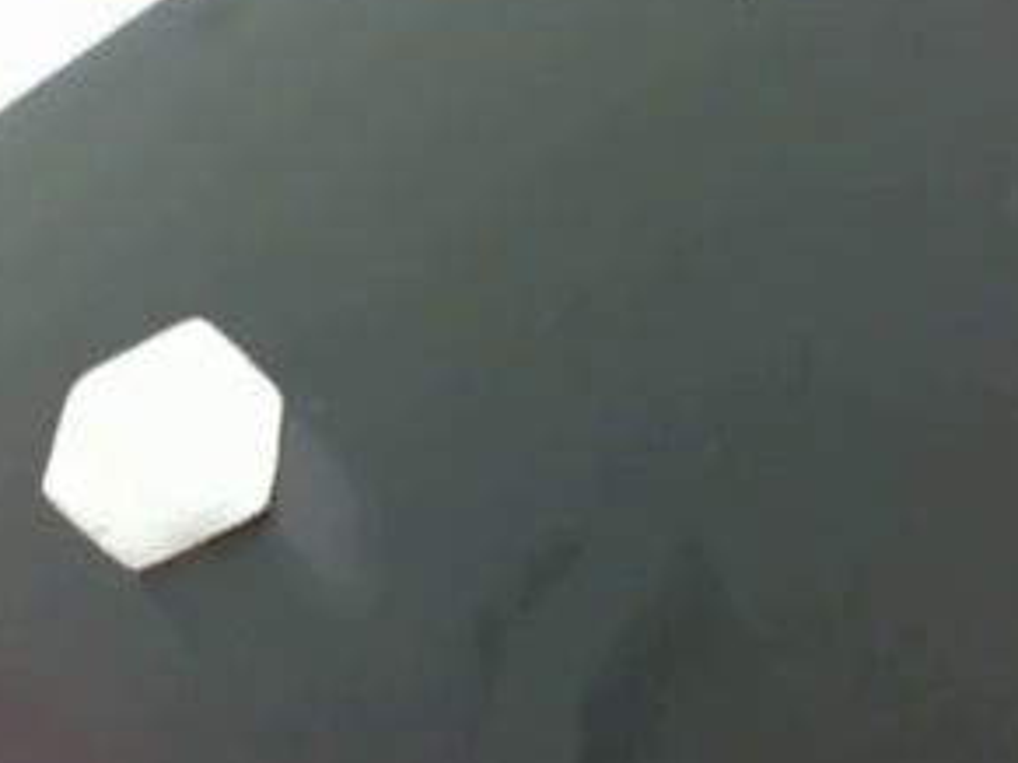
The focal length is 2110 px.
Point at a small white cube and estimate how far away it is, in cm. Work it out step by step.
Location: (169, 435)
Opposite edges: (54, 502), (279, 389)
Span in pixels = √((279 − 54)² + (502 − 389)²) = 252 px
Actual span ≈ 5.0 cm
Distance from the camera = focal length × actual span / span in pixels = 2110 × 5.0 / 252 = 41.9 cm
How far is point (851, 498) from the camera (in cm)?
31.5
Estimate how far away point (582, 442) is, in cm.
36.0
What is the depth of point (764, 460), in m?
0.332
